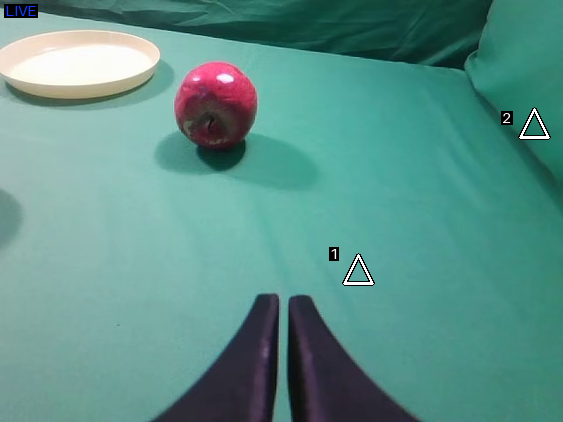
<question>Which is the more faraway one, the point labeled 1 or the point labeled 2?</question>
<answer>point labeled 2</answer>
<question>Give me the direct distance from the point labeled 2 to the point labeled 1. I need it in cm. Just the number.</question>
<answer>29</answer>
